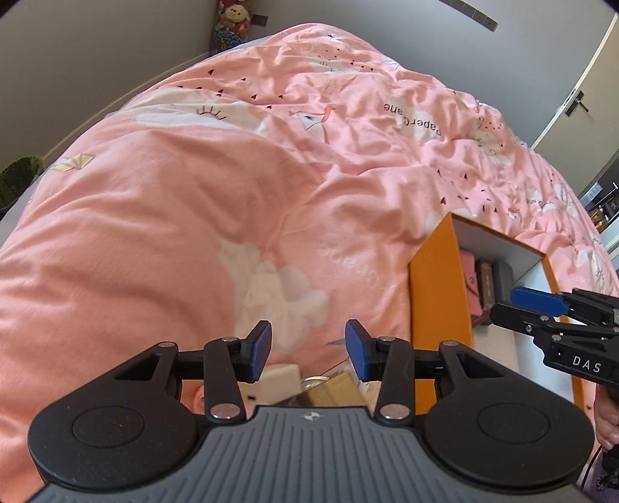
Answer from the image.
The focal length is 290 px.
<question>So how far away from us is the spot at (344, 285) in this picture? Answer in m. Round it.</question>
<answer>0.32m</answer>
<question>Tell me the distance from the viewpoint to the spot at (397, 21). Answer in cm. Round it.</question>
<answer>134cm</answer>
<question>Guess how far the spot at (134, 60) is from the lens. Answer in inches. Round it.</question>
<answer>41in</answer>
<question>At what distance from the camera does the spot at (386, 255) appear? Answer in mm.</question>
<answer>375mm</answer>
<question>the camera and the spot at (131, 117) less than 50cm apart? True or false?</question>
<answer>true</answer>
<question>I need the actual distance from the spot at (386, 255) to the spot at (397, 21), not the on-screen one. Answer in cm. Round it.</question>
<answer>187cm</answer>
